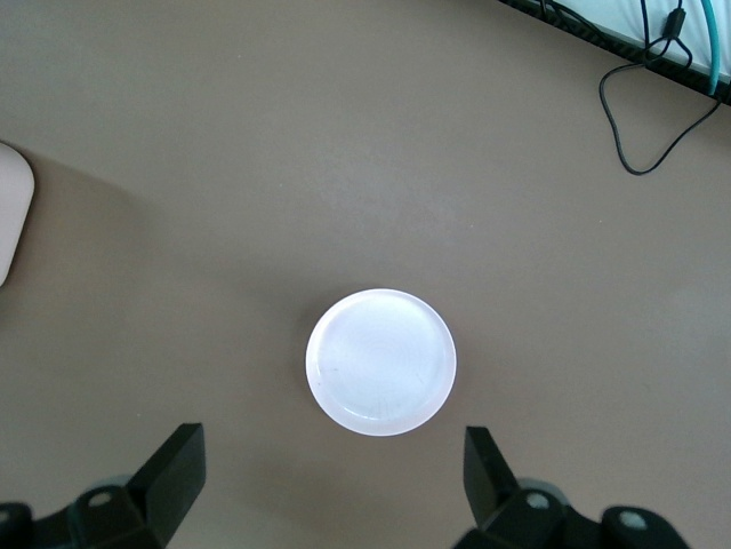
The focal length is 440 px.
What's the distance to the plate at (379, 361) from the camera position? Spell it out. five hundred fifty-three millimetres
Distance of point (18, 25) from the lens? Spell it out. five hundred thirty millimetres
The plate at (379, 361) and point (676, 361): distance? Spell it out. three hundred seventy-seven millimetres
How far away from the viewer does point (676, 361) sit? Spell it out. five hundred fifty-six millimetres
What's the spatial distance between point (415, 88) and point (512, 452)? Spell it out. four hundred seventy-two millimetres
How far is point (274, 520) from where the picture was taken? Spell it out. five hundred seventy-six millimetres
